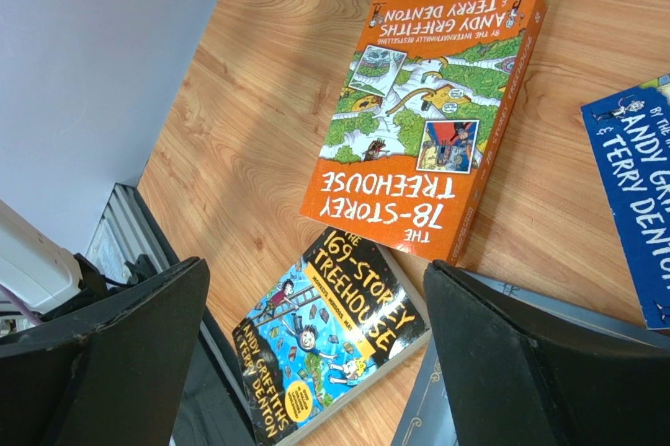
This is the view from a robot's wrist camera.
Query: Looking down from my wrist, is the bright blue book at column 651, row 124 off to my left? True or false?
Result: False
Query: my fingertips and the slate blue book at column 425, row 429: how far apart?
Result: 18.6 centimetres
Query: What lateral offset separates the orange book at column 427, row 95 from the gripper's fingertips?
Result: 8.5 centimetres to the right
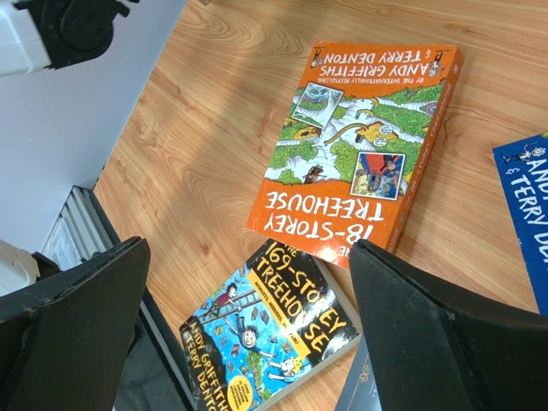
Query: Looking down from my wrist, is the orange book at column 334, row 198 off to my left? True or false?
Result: False
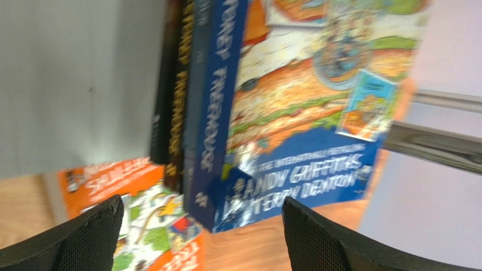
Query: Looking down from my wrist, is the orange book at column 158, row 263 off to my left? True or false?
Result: True
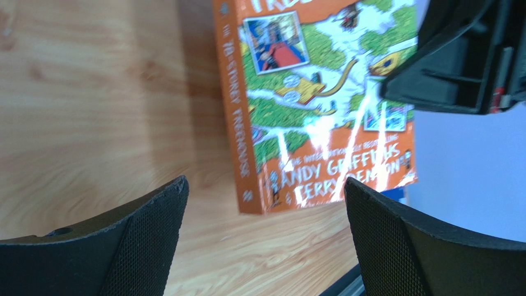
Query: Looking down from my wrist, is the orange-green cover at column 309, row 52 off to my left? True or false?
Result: False
